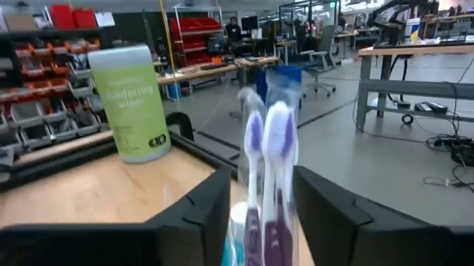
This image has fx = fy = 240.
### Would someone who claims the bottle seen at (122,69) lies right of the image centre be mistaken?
yes

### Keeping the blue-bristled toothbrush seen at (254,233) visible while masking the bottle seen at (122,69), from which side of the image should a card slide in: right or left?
left

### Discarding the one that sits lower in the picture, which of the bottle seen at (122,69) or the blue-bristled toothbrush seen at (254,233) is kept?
the bottle

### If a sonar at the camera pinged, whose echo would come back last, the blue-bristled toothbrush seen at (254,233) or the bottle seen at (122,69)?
the bottle

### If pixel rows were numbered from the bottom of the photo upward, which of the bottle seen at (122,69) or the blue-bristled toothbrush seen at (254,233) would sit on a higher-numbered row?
the bottle

